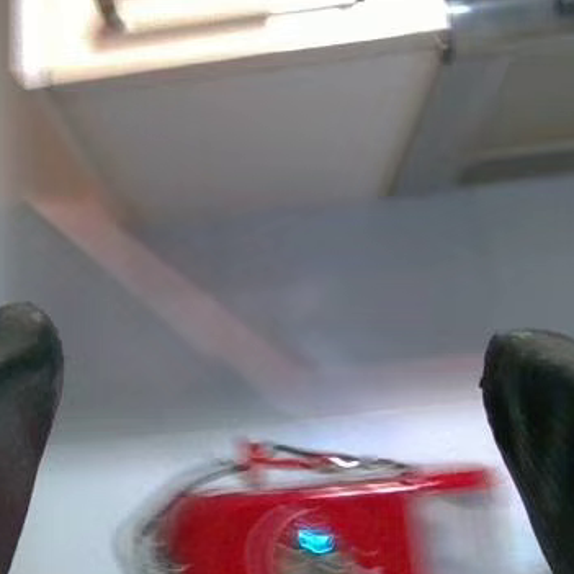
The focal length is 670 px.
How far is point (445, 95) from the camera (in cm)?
57.7
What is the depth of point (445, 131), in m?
0.678
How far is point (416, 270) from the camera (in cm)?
83.3
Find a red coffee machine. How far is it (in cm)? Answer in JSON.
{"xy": [357, 561], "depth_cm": 45.9}
